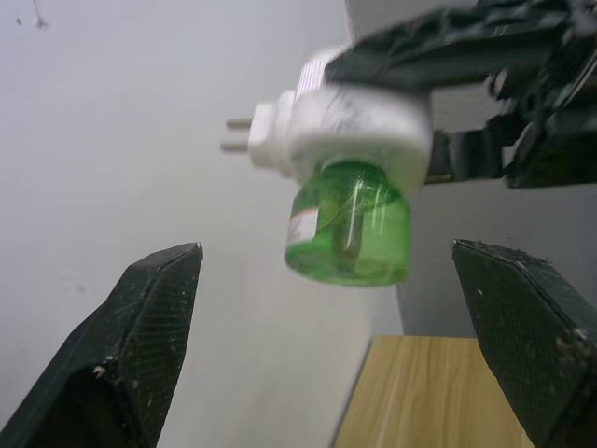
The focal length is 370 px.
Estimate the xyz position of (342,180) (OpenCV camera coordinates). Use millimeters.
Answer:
(13, -12, 109)

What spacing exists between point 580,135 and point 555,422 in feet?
0.27

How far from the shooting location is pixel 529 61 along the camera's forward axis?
0.10 meters

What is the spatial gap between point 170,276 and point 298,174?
0.06 metres

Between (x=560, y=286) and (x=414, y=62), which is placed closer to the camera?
(x=560, y=286)

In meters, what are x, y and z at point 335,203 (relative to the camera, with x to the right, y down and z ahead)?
(0.011, -0.005, 0.108)

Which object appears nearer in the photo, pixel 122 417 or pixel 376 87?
pixel 122 417

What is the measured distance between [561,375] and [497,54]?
8.5 cm

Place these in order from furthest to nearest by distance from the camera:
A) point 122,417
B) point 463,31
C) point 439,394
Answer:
point 439,394 > point 463,31 > point 122,417

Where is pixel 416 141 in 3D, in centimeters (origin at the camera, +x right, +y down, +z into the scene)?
(3.3, -2.3, 10.4)

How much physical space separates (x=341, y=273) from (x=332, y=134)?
0.134 feet

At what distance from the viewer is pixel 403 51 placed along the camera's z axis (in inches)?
4.11

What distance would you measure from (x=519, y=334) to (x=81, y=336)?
82mm

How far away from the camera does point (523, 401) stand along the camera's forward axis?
0.07 m

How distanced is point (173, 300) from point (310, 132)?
58 mm

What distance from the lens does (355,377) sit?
0.48 metres

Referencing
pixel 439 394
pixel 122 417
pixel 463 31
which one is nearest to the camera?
pixel 122 417

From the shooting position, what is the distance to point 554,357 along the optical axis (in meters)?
0.06

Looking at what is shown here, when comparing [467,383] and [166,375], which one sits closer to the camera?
[166,375]

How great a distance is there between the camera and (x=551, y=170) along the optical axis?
0.391 ft

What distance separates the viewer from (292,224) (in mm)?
117

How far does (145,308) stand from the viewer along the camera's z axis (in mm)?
67

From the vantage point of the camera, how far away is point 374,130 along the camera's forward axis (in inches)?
3.99
